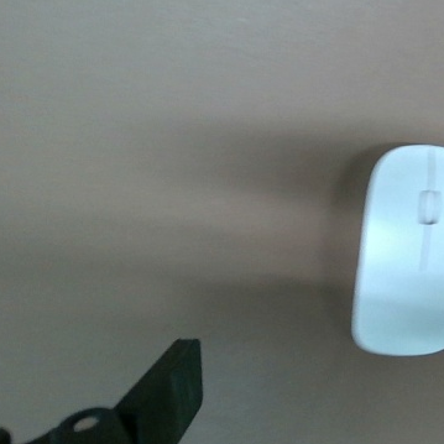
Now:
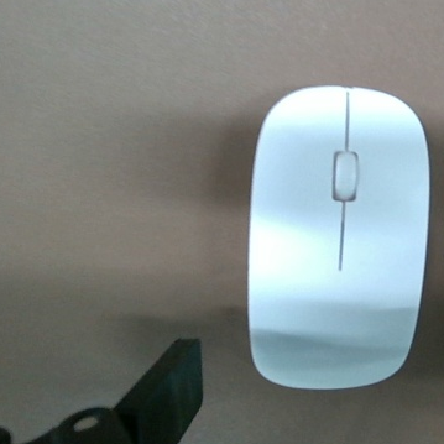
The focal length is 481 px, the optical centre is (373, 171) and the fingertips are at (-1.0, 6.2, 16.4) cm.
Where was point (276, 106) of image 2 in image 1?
[384, 158]
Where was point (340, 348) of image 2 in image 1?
[416, 325]
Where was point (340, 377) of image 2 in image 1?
[411, 347]
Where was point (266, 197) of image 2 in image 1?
[375, 219]
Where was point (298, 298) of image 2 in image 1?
[393, 288]
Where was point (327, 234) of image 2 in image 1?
[413, 246]
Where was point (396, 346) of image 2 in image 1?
out of view
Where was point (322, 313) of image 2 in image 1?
[408, 299]
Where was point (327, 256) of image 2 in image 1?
[412, 261]
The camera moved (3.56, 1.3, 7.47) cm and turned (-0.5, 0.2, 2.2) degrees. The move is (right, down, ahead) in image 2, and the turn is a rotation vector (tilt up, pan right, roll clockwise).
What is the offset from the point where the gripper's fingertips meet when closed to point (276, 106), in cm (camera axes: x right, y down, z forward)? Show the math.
In image 1: (384, 158)
Lens distortion: small
With the camera's turn undone = (384, 158) rotated by (0.5, -0.2, -2.2) degrees = (382, 153)
Shift in x = 382 - 276 = 106 px
Pixels from centre = 382 - 373 = 9 px
Depth = (focal length * move right - pixels from centre * move ahead) / shift = (481 * 3.56 - 9 * 7.47) / 106 = (1712.36 - 67.23) / 106 = 1645.13 / 106 = 15.5 cm
Right of the camera = (x - centre x) * depth / focal length = (276 - 373) * 15.5 / 481 = -3.1 cm
Down from the camera = (y - centre y) * depth / focal length = (106 - 171) * 15.5 / 481 = -2.1 cm
Offset = (right, down, depth) - fingertips = (-3.1, -2.1, 15.5) - (-1.0, 6.2, 16.4) = (-2.1, -8.3, -0.9) cm
Is that point where the fingertips would close? no
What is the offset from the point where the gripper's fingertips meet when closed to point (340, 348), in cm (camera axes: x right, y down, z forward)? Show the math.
In image 1: (416, 325)
Lens distortion: small
With the camera's turn undone = (416, 325) rotated by (0.5, -0.2, -2.2) degrees = (420, 319)
Shift in x = 420 - 340 = 80 px
Pixels from centre = 420 - 373 = 47 px
Depth = (focal length * move right - pixels from centre * move ahead) / shift = (481 * 3.56 - 47 * 7.47) / 80 = (1712.36 - 351.09) / 80 = 1361.27 / 80 = 17.0 cm
Right of the camera = (x - centre x) * depth / focal length = (340 - 373) * 17.0 / 481 = -1.2 cm
Down from the camera = (y - centre y) * depth / focal length = (348 - 171) * 17.0 / 481 = 6.3 cm
Offset = (right, down, depth) - fingertips = (-1.2, 6.3, 17.0) - (-1.0, 6.2, 16.4) = (-0.2, 0.1, 0.6) cm
Is that point where the fingertips would close? maybe
